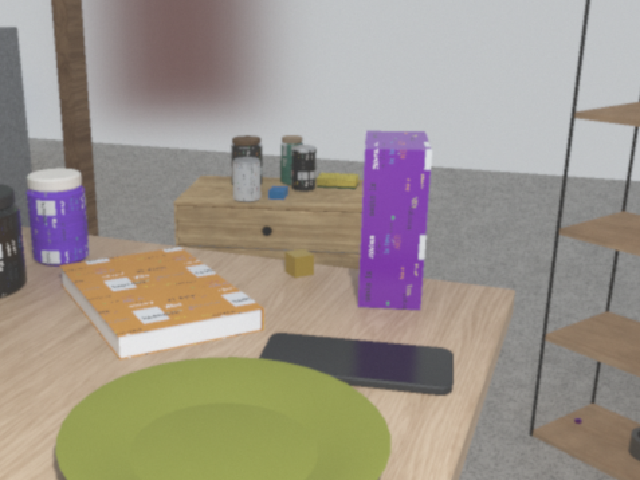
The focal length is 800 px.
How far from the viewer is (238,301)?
2.501ft

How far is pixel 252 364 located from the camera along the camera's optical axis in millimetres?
645

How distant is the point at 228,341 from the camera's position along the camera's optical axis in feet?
2.391

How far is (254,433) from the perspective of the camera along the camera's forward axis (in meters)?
0.570

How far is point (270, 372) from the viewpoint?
0.637 metres

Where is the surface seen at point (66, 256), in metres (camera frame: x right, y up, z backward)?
(-0.293, -0.019, -0.904)

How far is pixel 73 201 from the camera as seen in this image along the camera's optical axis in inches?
35.20

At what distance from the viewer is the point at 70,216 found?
35.25 inches

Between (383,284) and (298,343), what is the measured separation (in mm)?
134

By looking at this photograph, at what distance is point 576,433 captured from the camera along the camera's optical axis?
2149 mm

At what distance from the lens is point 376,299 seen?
0.811 metres

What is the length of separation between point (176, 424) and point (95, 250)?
448 millimetres

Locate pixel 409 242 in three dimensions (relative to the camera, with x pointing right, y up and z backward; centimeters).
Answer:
(8.5, -0.3, -79.2)

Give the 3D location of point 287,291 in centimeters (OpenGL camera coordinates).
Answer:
(-3.4, -5.5, -85.3)
